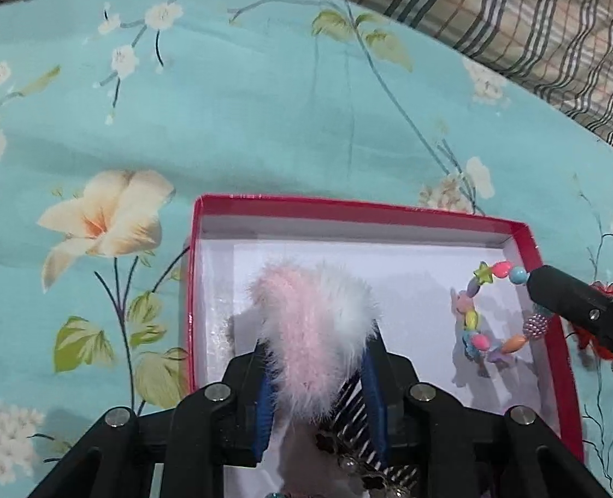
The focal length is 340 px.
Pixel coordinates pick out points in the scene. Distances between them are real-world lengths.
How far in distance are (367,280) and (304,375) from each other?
0.086m

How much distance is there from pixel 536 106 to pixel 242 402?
379 mm

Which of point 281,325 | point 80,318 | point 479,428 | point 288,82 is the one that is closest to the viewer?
point 479,428

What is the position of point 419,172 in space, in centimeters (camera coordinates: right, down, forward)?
(6.9, -4.7, 19.5)

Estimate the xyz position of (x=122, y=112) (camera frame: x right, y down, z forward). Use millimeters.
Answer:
(-98, -71, 148)

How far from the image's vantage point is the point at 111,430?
0.206 feet

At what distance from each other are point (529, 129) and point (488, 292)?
0.182 m

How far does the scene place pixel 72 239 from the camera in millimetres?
129

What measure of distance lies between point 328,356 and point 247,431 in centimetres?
3.1

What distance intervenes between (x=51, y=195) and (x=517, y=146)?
0.331 meters

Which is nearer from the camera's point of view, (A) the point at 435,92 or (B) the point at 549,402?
(B) the point at 549,402

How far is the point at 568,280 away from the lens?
0.388ft

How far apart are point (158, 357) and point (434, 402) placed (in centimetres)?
10.6

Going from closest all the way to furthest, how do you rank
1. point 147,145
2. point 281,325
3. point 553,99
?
point 281,325, point 147,145, point 553,99

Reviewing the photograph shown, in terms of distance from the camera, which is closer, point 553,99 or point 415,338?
point 415,338

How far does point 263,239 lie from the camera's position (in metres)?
0.160

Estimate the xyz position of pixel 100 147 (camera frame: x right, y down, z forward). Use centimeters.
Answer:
(-10.5, -5.1, 14.2)

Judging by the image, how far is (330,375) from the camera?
90 mm

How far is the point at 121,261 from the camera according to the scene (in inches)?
5.30

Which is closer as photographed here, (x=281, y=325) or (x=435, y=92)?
(x=281, y=325)

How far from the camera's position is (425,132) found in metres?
0.203

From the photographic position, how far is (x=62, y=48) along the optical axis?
0.144 m

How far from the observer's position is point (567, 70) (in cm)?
27.5
